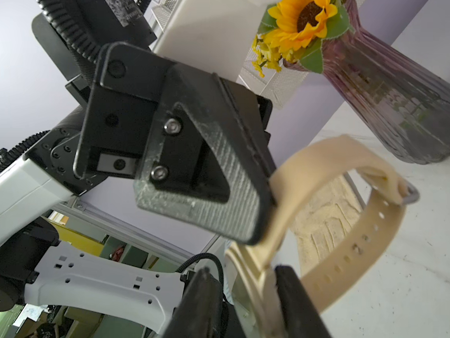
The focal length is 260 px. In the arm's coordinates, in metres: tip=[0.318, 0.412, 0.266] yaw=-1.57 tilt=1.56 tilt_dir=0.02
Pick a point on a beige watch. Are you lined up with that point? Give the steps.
Beige watch: pixel (335, 155)
Spot straight below the gripper: below the image
Gap right in the image ≈ 0.055 m
Gap up in the image ≈ 0.003 m
Image right, in the arm's axes = (cos(yaw), sin(yaw)) = (cos(-1.57), sin(-1.57)) = (0.001, -1.000)
Image up, in the arm's axes = (-sin(yaw), cos(yaw)) = (1.000, 0.001)
Move = gap right * image right + gap up * image up = 0.055 * (0.001, -1.000) + 0.003 * (1.000, 0.001) = (0.003, -0.055) m
Goal = tip + move = (0.318, 0.412) + (0.003, -0.055) = (0.321, 0.357) m
Distance to move = sqrt(0.003^2 + (-0.055)^2) = 0.055 m
Lined up (within 0.02 m)? 0.055 >= 0.02, so no
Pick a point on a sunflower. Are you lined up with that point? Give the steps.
Sunflower: pixel (304, 9)
Spot straight below the gripper: below the image
Gap right in the image ≈ 0.091 m
Gap up in the image ≈ 0.217 m
Image right, in the arm's axes = (cos(yaw), sin(yaw)) = (cos(-1.57), sin(-1.57)) = (0.001, -1.000)
Image up, in the arm's axes = (-sin(yaw), cos(yaw)) = (1.000, 0.001)
Move = gap right * image right + gap up * image up = 0.091 * (0.001, -1.000) + 0.217 * (1.000, 0.001) = (0.217, -0.091) m
Goal = tip + move = (0.318, 0.412) + (0.217, -0.091) = (0.535, 0.321) m
Distance to move = sqrt(0.217^2 + (-0.091)^2) = 0.235 m
Lined up (within 0.02 m)? 0.235 >= 0.02, so no
